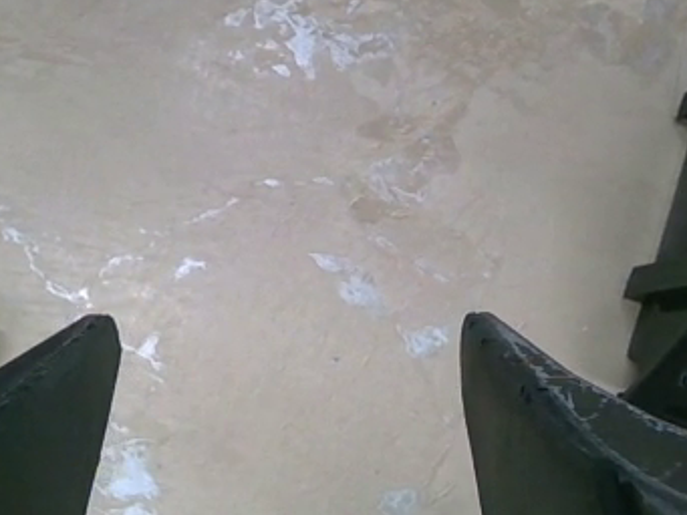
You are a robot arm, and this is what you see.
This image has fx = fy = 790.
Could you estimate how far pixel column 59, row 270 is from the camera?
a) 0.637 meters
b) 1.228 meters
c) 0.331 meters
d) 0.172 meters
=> c)
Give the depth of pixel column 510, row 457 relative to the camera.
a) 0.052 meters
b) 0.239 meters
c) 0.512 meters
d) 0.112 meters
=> d)
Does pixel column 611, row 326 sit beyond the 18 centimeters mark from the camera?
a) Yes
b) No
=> a)
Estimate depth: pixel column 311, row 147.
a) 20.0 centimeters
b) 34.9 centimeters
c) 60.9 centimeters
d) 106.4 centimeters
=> b)
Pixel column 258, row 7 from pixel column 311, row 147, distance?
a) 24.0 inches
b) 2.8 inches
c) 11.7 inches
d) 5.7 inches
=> b)
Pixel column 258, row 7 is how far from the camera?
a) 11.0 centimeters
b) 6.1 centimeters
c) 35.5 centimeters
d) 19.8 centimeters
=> c)
